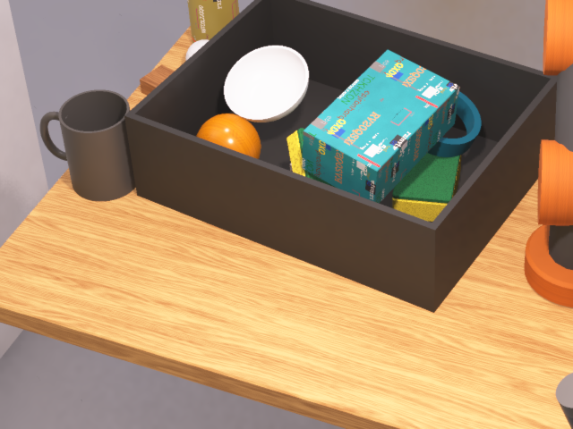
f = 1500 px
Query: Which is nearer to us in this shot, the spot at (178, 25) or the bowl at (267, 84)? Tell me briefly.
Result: The bowl at (267, 84) is nearer the lens.
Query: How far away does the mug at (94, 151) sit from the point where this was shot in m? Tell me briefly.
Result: Approximately 1.73 m.
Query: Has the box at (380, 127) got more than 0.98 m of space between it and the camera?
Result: yes
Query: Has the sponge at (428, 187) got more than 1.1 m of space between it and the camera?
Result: yes
